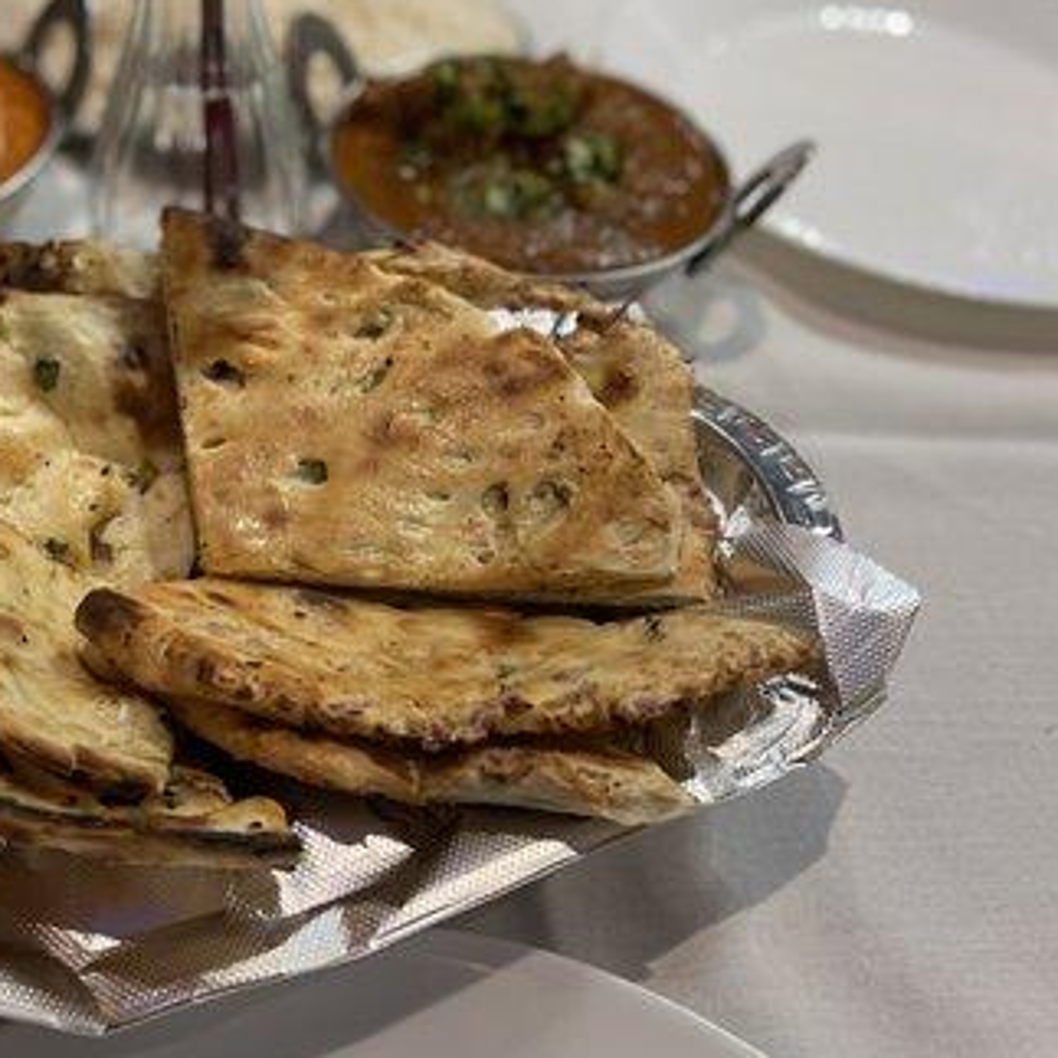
Please report the distance between the lens and the foil basket liner located at 93,925. (Unit: cm)
=> Maybe 54.5 centimeters.
Identify the one closer to the camera: the dark brown curry located at 532,165 or the folded naan piece located at 424,663.
=> The folded naan piece, I think.
Can you tell how far the spot at pixel 633,535 is from the camera in cm?
=> It's about 57.5 centimeters away.
Tell me how far into the scene the spot at pixel 836,892 sits, measured from the camera. (Unit: cm)
=> Somewhere near 61.7 centimeters.
So how far away from us is the spot at pixel 561,653 in this picture in cm?
=> The camera is 56.5 centimeters from the spot at pixel 561,653.
How far is the spot at pixel 797,401 from where the picture was taken in cm?
=> 75.5 centimeters.
Give me the direct distance from the folded naan piece located at 424,663 to the dark brown curry located at 532,165. (Unit: cm)
=> approx 24.9 centimeters
